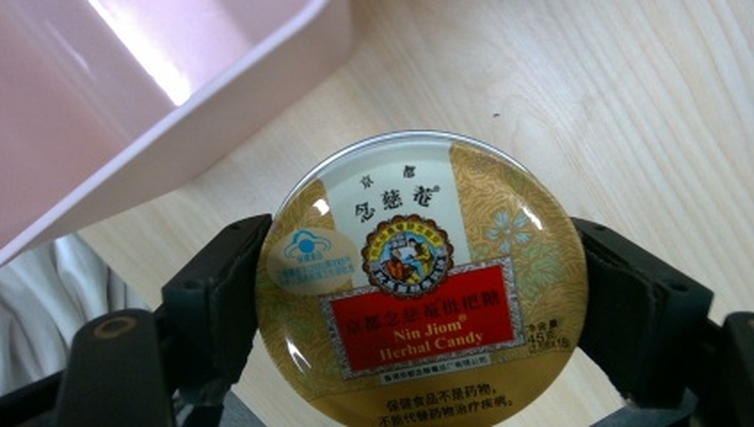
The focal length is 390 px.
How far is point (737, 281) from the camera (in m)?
0.25
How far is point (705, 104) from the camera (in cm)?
22.1
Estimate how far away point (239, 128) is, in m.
0.17
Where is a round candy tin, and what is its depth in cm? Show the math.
Location: (422, 271)
Opposite edges: (258, 279), (585, 279)
Size in the image = 585 - 258 = 327 px
True size ≈ 6.1 cm
Depth = focal length * true size / size in the image = 390 * 6.1 / 327 = 7.3 cm
